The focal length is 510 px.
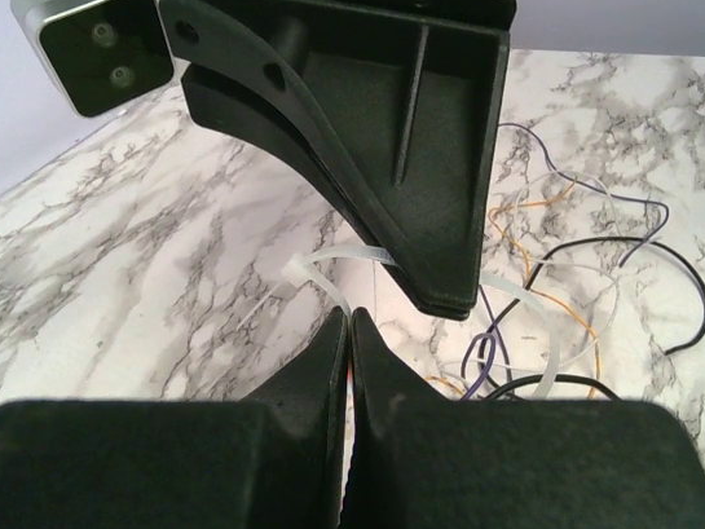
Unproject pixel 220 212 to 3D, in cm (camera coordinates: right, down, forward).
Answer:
(-11.8, -4.6, 45.3)

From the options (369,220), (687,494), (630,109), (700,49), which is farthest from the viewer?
(700,49)

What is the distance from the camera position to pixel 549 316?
1.030ft

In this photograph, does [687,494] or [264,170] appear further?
[264,170]

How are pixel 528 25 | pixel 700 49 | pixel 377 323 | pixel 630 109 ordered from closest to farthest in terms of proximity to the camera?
pixel 377 323 < pixel 630 109 < pixel 700 49 < pixel 528 25

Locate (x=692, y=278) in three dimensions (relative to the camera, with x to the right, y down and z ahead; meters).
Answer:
(0.215, 0.009, 0.316)

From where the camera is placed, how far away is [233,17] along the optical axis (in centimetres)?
14.7

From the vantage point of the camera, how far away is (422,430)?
33 mm

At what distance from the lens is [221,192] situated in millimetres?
477

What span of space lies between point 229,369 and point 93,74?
202 millimetres

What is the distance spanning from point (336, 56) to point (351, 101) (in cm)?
1.8

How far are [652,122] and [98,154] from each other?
571mm

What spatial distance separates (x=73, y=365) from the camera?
0.353m

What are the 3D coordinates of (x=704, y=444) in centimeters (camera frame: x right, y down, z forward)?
(17.2, 8.8, 24.5)

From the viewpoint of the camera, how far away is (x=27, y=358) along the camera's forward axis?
1.195 ft

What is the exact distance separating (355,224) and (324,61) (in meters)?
0.052

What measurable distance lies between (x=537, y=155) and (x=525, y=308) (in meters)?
0.172

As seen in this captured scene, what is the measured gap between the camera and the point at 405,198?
13.1 cm

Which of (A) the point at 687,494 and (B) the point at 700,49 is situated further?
(B) the point at 700,49

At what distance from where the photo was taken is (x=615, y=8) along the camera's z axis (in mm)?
583

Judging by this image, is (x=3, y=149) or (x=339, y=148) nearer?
(x=339, y=148)

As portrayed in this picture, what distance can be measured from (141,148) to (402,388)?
563 mm

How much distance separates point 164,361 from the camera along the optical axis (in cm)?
34.1
